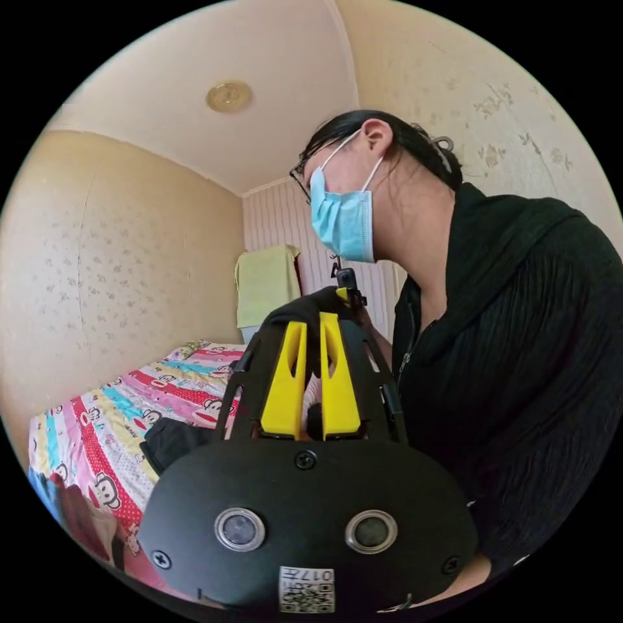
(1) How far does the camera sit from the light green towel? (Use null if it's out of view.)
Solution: Roughly 2.71m from the viewpoint.
